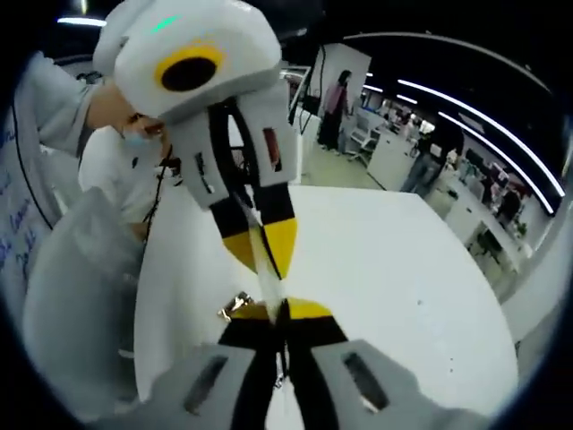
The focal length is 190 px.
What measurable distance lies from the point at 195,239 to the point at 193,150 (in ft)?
1.030

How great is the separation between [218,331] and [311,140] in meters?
2.174

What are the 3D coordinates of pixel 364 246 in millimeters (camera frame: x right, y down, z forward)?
(210, 85, 457)

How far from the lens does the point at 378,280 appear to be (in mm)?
376

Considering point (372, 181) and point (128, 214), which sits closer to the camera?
point (128, 214)

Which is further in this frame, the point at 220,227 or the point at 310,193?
the point at 310,193

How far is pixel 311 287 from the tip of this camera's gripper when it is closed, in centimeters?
23.3

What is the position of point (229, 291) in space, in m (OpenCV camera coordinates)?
(-0.096, 0.135, 0.300)

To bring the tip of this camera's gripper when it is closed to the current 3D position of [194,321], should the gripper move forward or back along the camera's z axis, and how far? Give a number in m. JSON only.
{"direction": "forward", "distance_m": 0.113}

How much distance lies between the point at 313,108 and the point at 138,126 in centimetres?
374.6

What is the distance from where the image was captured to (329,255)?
41.2 cm

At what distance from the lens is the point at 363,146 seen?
2.756 metres

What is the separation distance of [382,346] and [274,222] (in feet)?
1.108

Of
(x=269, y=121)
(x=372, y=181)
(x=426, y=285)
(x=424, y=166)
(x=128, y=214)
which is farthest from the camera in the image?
(x=372, y=181)

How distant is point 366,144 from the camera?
2721mm

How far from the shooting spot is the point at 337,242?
45.1 cm

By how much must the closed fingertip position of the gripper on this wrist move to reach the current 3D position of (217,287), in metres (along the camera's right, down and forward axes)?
(-0.131, 0.074, 0.173)

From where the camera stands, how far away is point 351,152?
9.948 feet

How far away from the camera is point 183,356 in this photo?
0.621 ft

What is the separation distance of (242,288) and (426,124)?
4.849 metres

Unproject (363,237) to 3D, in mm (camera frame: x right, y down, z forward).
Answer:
(218, 65, 483)

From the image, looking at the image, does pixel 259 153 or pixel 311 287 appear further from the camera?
pixel 311 287

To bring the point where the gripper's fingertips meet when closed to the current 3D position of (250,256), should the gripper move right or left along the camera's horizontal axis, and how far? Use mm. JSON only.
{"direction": "left", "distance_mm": 33}

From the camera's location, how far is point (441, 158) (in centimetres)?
140.9

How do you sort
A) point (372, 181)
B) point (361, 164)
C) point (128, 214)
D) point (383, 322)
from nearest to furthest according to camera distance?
1. point (383, 322)
2. point (128, 214)
3. point (372, 181)
4. point (361, 164)

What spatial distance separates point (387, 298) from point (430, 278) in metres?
0.205

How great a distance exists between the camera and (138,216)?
1.958ft
